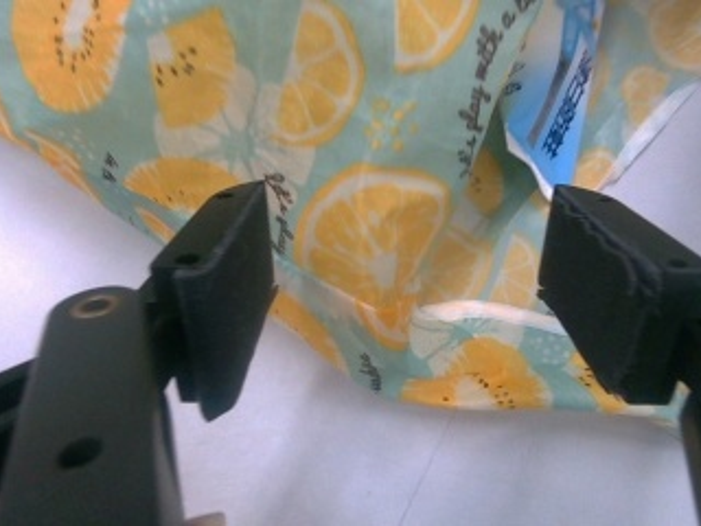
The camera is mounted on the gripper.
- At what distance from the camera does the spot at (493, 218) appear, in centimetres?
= 17.6
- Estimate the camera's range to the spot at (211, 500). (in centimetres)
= 15.8
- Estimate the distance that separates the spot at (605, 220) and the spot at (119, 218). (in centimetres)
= 17.0
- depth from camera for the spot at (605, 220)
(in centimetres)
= 9.1
